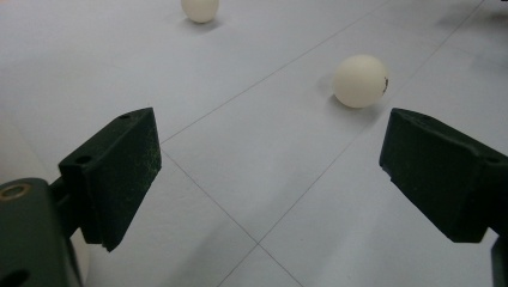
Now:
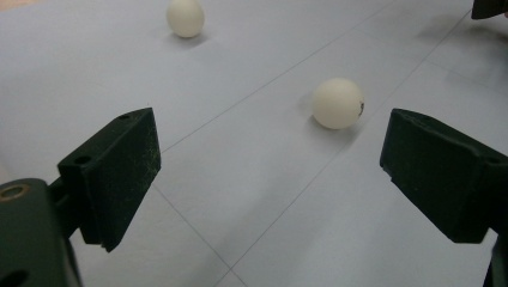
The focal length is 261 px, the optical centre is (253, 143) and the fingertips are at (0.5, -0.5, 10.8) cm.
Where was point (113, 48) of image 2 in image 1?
[127, 33]
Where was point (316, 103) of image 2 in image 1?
[338, 82]
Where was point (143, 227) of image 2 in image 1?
[165, 202]
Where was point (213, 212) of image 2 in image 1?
[236, 188]
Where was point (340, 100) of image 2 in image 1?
[363, 77]
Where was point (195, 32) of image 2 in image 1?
[210, 18]
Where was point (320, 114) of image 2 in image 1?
[341, 93]
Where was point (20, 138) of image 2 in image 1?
[37, 116]
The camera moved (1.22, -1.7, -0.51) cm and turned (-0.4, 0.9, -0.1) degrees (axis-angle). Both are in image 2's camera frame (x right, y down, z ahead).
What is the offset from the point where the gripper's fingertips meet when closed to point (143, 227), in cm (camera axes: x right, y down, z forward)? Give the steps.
Match in image 1: (165, 202)
Lens distortion: small
Without the rotation = (165, 202) rotated by (0.4, -0.9, 0.1) degrees = (160, 200)
Parallax in y = 200 − 227 = -27 px
Pixels from centre = 200 − 143 = 57 px
Depth = (focal length × move down − pixels from centre × move ahead) ÷ parallax = (261 × (-1.7) − 57 × (-0.51)) ÷ (-27) = (-443.7 − (-29.07)) ÷ (-27) = -414.63 ÷ (-27) = 15.4 cm
Right of the camera = (x − centre x) × depth ÷ focal length = (143 − 253) × 15.4 ÷ 261 = -6.5 cm
Down from the camera = (y − centre y) × depth ÷ focal length = (227 − 143) × 15.4 ÷ 261 = 5.0 cm
Offset = (right, down, depth) − fingertips = (-6.5, 5.0, 15.4) − (0.5, -0.5, 10.8) = (-7.0, 5.5, 4.6) cm
Would the fingertips close on that exact spot? no
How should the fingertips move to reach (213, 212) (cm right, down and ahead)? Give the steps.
Match in image 1: (236, 188)
Lens distortion: small
Without the rotation = (236, 188) rotated by (0.4, -0.9, 0.1) degrees = (232, 186)
Parallax in y = 186 − 212 = -26 px
Pixels from centre = 186 − 143 = 43 px
Depth = (focal length × move down − pixels from centre × move ahead) ÷ parallax = (261 × (-1.7) − 43 × (-0.51)) ÷ (-26) = (-443.7 − (-21.93)) ÷ (-26) = -421.77 ÷ (-26) = 16.2 cm
Right of the camera = (x − centre x) × depth ÷ focal length = (213 − 253) × 16.2 ÷ 261 = -2.5 cm
Down from the camera = (y − centre y) × depth ÷ focal length = (212 − 143) × 16.2 ÷ 261 = 4.3 cm
Offset = (right, down, depth) − fingertips = (-2.5, 4.3, 16.2) − (0.5, -0.5, 10.8) = (-3.0, 4.8, 5.4) cm
Would the fingertips close on that exact spot? no
